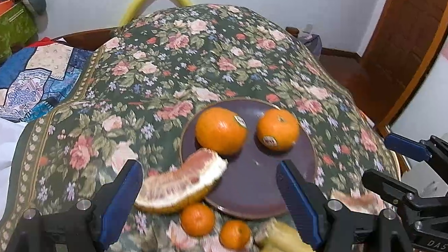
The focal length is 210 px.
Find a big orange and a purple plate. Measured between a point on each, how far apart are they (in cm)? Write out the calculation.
Big orange: at (219, 129), depth ≈ 24.6 cm
Purple plate: at (246, 193), depth ≈ 24.4 cm
Difference across the image ≈ 8.8 cm
Depth difference = 24.6 - 24.4 = 0.2 cm
Distance = sqrt(difference across the image^2 + depth difference^2) = sqrt(8.8^2 + 0.2^2) = 8.8 cm
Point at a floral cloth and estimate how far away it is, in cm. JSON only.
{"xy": [172, 62], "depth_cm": 48.9}
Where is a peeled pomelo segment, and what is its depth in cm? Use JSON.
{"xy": [167, 193], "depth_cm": 20.5}
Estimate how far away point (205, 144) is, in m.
0.253
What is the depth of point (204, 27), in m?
0.559
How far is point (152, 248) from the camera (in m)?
0.177
